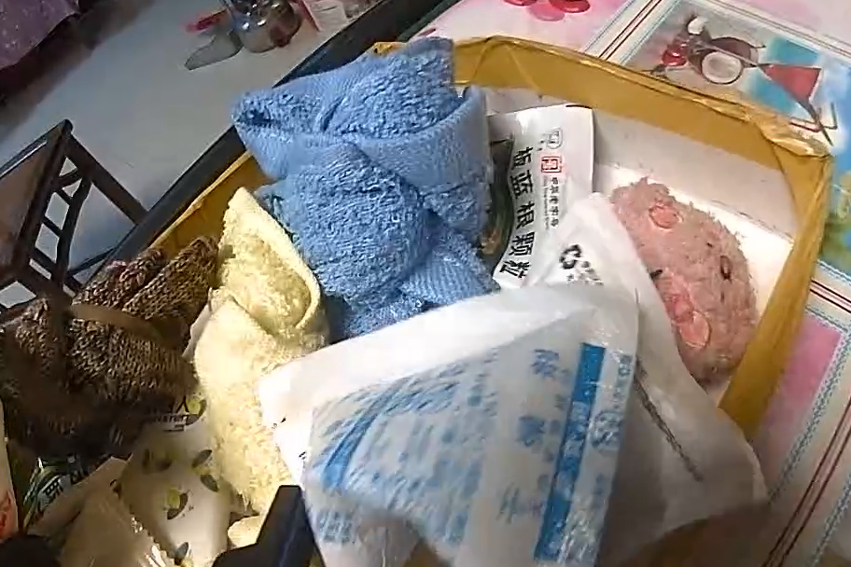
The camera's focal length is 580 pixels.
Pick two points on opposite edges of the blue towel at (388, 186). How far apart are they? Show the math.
Physical span ~ 5.8 cm
Endpoints: (279, 223), (490, 152)
Apparent span = sqrt((490 - 279)**2 + (223 - 152)**2) = 223 px
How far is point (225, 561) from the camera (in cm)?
9.0
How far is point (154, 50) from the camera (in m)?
2.21
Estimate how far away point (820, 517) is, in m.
0.12
